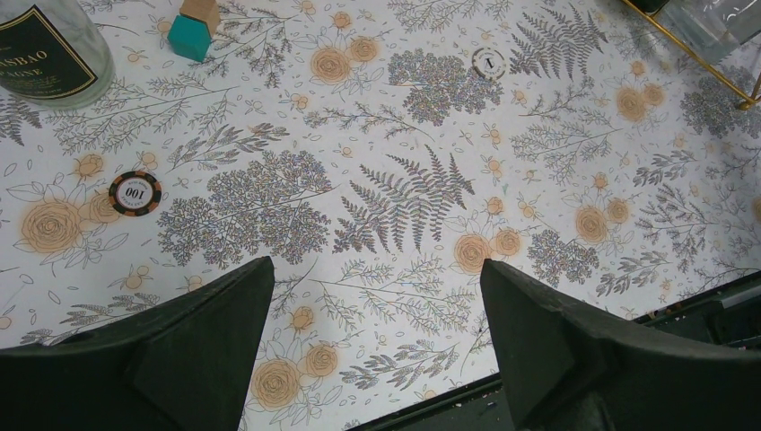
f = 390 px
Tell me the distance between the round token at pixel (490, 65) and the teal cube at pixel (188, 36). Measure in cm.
~30.6 cm
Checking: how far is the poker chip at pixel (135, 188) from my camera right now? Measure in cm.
~32.3 cm
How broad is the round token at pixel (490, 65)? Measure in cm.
~4.0 cm
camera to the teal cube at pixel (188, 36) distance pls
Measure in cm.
~33.7 cm
